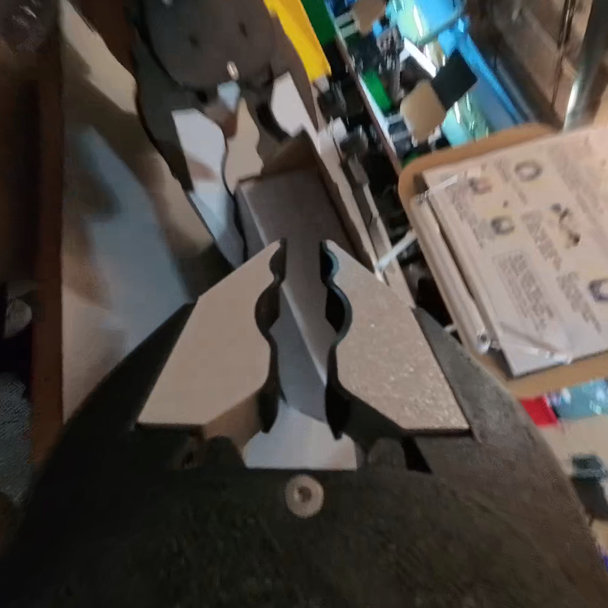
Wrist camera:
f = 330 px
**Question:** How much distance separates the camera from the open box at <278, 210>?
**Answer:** 18.6cm

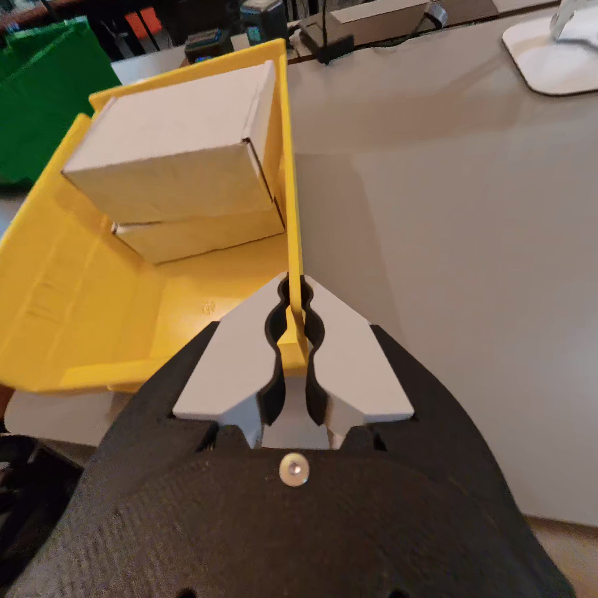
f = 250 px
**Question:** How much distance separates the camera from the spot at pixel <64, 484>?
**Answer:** 63.9cm

